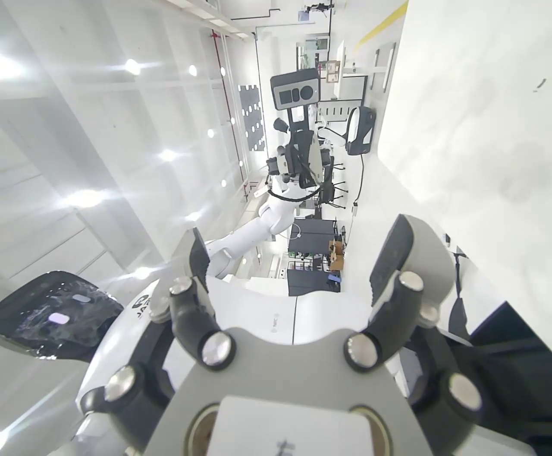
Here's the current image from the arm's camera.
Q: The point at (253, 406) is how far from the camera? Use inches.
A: 1.9 in
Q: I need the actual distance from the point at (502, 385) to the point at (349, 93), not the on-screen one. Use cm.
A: 374.2 cm
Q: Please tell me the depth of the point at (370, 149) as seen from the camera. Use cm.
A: 292.3 cm
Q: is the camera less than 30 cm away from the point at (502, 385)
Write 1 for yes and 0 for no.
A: 0
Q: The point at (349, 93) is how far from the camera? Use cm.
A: 325.1 cm
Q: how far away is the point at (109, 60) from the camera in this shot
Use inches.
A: 151.8 in
